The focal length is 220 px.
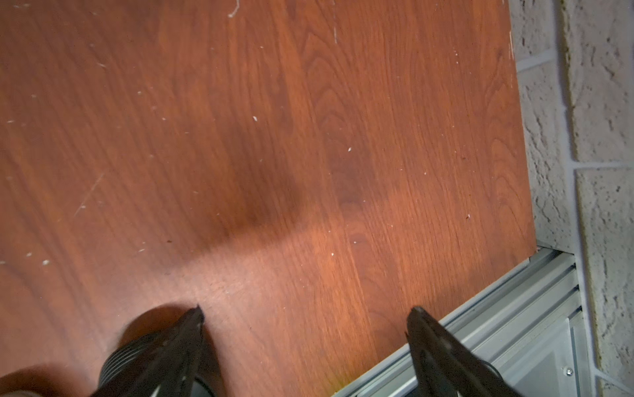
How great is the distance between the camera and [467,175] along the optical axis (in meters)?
0.21

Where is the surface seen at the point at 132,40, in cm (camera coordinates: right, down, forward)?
(-9.6, -7.9, 12.3)

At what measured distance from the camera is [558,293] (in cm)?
26.7

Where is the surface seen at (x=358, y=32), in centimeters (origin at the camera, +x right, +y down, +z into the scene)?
(3.8, -11.1, 16.3)

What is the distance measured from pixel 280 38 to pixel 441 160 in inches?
6.41

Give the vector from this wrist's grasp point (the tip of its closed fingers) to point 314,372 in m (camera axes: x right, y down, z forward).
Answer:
(0.006, 0.079, 0.079)

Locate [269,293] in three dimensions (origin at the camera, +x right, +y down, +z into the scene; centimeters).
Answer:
(-2.6, 6.5, 15.7)

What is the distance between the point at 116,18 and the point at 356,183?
0.558 feet

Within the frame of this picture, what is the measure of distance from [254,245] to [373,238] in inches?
3.74

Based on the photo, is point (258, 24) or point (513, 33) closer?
point (258, 24)

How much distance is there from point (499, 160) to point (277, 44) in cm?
23.7

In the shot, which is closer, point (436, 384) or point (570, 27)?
point (436, 384)

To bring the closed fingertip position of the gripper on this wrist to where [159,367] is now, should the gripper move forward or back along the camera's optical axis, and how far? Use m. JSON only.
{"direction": "back", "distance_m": 0.026}

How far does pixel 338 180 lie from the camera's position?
0.17m

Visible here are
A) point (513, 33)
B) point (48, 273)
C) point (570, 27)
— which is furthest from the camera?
point (513, 33)

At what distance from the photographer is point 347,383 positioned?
0.18m

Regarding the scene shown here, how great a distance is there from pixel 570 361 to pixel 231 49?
0.49 meters

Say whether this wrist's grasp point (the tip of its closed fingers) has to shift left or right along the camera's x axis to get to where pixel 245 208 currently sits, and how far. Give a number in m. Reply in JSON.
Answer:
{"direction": "left", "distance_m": 0.041}

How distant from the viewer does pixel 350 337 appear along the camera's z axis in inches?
7.18

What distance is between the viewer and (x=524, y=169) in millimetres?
239

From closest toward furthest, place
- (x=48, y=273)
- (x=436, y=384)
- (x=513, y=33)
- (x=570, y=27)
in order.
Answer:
(x=436, y=384)
(x=48, y=273)
(x=570, y=27)
(x=513, y=33)

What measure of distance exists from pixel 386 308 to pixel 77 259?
215mm

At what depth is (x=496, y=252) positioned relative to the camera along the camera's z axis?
0.772ft

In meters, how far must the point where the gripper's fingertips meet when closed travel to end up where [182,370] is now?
0.05

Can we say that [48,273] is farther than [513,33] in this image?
No

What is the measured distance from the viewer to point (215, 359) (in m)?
0.15

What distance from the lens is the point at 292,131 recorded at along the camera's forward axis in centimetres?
15.3
